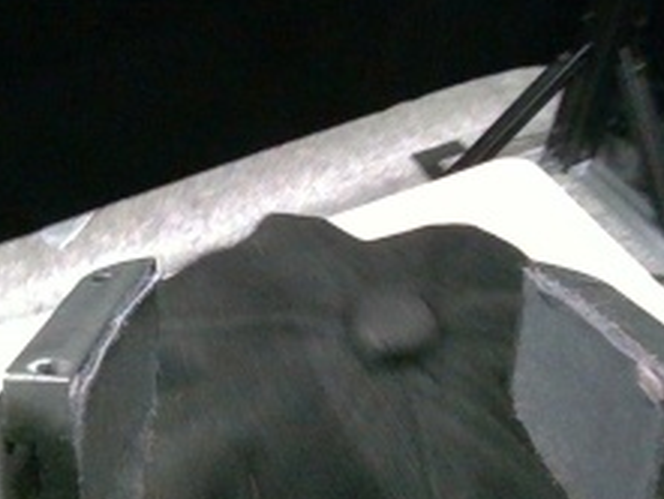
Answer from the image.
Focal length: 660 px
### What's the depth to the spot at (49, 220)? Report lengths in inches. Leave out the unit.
46

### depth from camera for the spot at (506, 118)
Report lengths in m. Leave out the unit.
1.48

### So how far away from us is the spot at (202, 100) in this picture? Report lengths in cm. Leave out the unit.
115

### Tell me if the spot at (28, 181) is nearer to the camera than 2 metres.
Yes.

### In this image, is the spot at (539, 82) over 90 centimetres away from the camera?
Yes.

